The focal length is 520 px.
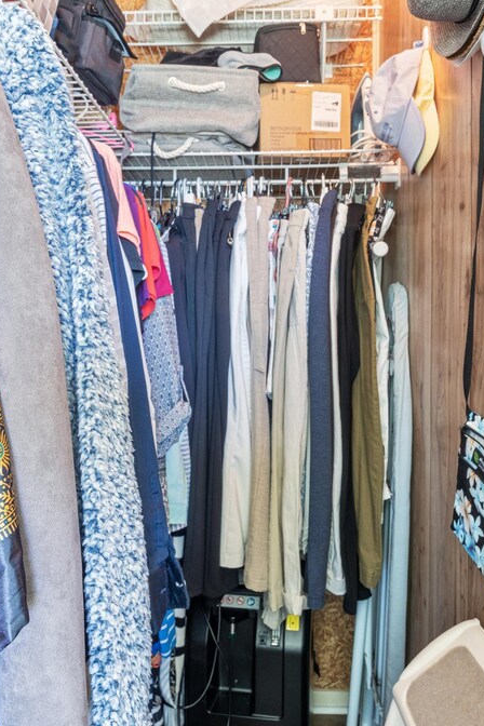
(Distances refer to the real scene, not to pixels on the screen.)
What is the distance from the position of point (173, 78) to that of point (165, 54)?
1.10 feet

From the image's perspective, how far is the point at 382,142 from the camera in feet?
4.44

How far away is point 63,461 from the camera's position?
0.56 meters

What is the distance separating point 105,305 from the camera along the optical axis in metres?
0.69

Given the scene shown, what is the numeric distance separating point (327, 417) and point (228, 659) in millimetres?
882

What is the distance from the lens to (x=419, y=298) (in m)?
1.31

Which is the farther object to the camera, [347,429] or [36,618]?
[347,429]

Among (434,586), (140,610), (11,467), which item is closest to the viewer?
(11,467)

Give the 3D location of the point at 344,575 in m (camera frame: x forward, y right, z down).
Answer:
(1.33, 0.27, 0.55)

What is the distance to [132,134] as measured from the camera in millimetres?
1513

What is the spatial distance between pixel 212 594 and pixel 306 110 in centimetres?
138

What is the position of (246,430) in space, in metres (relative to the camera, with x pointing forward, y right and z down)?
(1.34, 0.01, 0.18)

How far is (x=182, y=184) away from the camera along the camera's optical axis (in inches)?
59.8

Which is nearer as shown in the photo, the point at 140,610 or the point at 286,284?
the point at 140,610

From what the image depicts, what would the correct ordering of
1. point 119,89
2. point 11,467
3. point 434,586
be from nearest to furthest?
point 11,467 < point 434,586 < point 119,89

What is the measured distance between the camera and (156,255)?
3.72 feet

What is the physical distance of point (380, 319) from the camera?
53.0 inches

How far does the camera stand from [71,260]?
68 centimetres

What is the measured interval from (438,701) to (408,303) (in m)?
0.95

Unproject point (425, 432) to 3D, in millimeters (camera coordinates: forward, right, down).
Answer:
(1253, 449, 171)

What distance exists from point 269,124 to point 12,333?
1231 mm

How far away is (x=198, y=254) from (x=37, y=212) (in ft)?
2.67

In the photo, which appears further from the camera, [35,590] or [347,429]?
[347,429]
